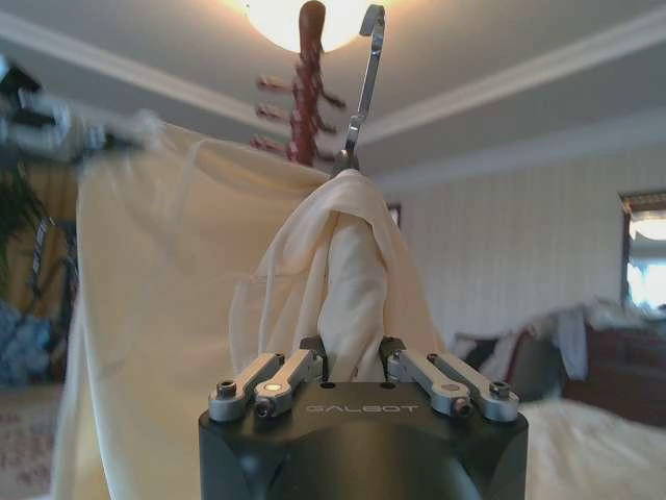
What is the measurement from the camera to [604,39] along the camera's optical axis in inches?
92.17

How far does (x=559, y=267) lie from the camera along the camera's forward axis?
3.421m

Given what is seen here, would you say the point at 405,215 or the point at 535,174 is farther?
the point at 405,215

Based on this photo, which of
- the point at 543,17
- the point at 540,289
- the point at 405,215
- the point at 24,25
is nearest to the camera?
the point at 543,17

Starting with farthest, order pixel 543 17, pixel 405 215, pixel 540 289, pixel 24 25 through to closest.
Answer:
pixel 405 215
pixel 540 289
pixel 24 25
pixel 543 17

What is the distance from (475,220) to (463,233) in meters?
0.185

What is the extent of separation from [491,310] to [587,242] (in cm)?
102.7

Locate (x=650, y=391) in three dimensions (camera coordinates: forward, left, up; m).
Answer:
(2.445, -1.948, -0.828)

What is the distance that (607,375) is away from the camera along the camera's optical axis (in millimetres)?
2634

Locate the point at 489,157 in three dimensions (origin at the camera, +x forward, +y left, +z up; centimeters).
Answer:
(397.9, -157.5, 94.5)

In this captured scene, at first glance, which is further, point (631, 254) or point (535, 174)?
point (535, 174)

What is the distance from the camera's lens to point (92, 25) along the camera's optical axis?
105.38 inches

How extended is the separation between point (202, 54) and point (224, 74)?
0.272 metres

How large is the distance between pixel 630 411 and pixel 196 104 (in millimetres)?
3861

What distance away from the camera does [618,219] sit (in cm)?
311.4

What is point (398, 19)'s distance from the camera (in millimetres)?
2352

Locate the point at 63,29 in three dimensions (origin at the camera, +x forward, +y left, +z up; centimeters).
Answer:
(276.1, 181.7, 154.1)

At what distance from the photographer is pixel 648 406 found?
8.014 ft

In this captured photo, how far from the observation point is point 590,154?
333.7cm

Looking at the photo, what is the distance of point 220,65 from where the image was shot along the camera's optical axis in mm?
3026

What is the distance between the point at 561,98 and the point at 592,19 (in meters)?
0.641

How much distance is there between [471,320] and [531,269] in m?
0.764

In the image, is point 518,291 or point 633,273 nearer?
point 633,273
